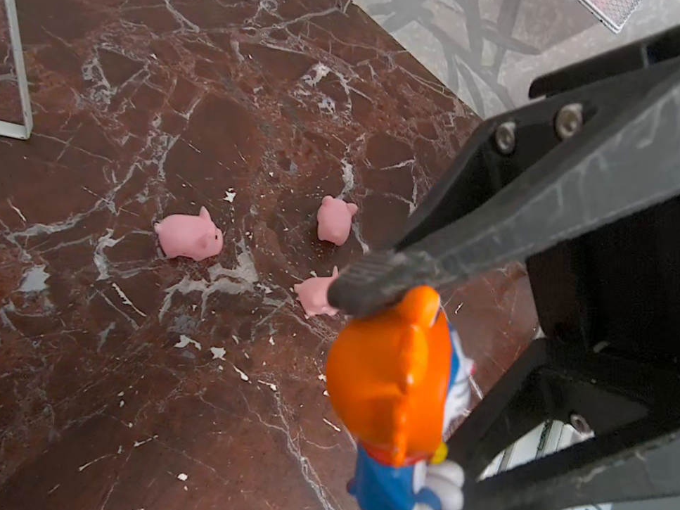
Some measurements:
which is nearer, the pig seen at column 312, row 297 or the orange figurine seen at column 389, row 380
the orange figurine

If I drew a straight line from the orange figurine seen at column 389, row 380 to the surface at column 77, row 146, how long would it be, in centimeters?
41.1 cm

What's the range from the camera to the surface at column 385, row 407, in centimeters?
8.2 cm

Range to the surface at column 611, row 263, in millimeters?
123 mm

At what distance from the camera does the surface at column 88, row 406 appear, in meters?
0.316 m

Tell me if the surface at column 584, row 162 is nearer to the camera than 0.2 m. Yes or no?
yes

